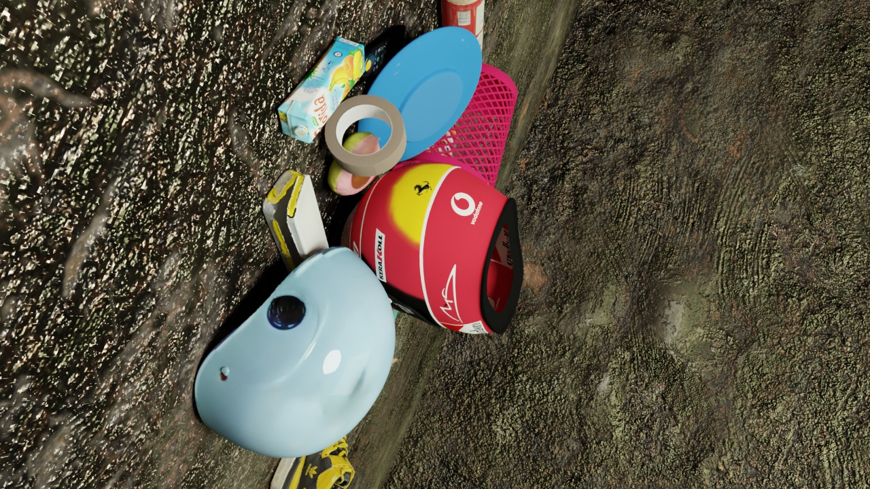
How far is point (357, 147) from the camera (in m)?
0.79
